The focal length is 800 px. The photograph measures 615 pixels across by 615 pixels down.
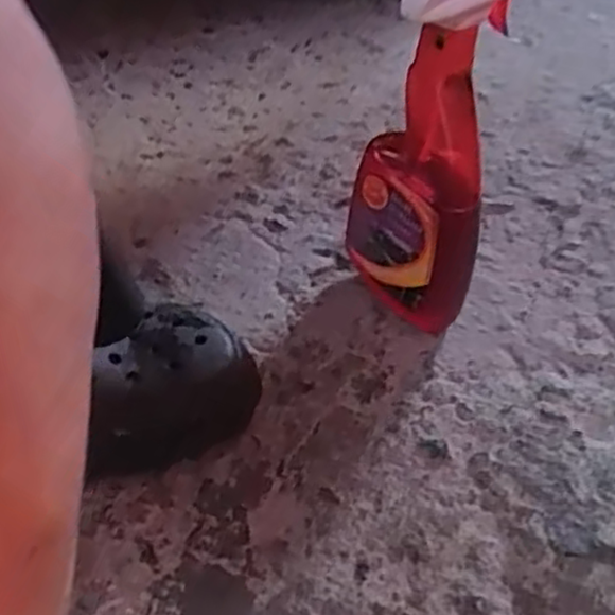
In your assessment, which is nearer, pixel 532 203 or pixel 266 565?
pixel 266 565

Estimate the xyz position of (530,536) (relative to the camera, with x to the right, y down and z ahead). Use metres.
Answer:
(0.127, 0.131, 0.458)

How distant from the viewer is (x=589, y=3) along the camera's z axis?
79.3cm

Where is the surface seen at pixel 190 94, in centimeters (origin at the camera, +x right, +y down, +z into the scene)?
(-11.4, -20.5, 78.3)

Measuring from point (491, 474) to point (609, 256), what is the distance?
20.9 cm

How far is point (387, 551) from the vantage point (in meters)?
0.451

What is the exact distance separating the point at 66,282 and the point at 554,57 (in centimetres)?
68.7

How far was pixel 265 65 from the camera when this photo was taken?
0.782 metres

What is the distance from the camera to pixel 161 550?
45.1 cm

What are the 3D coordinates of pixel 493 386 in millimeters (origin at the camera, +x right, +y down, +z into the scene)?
(121, 52, 524)

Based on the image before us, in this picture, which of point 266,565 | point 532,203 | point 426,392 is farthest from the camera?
point 532,203

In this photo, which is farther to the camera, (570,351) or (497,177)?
(497,177)

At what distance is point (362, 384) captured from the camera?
0.521m

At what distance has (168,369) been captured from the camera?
44.4 cm

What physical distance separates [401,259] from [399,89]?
27.7cm

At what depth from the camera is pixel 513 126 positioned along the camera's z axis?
0.710 metres

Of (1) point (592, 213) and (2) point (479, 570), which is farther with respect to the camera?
(1) point (592, 213)

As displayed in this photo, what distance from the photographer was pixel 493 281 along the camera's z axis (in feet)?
1.907

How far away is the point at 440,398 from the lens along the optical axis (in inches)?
20.29

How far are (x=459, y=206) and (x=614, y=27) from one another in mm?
413

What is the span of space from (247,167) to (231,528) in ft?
1.124

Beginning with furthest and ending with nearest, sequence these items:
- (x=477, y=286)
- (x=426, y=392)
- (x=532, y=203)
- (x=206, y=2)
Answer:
(x=206, y=2) → (x=532, y=203) → (x=477, y=286) → (x=426, y=392)

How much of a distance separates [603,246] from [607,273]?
28mm
